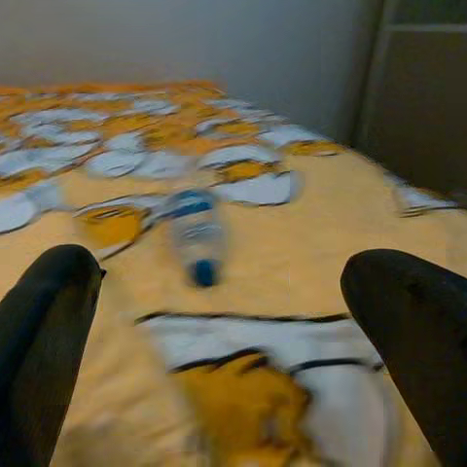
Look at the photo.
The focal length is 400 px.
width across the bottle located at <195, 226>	5.2 cm.
